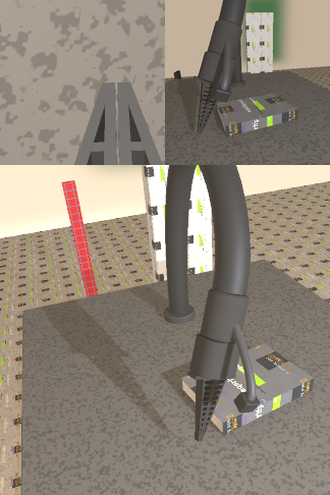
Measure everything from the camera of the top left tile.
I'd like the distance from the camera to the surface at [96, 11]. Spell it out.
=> six inches
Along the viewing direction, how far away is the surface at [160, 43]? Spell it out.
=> seven inches
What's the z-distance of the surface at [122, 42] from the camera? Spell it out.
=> seven inches
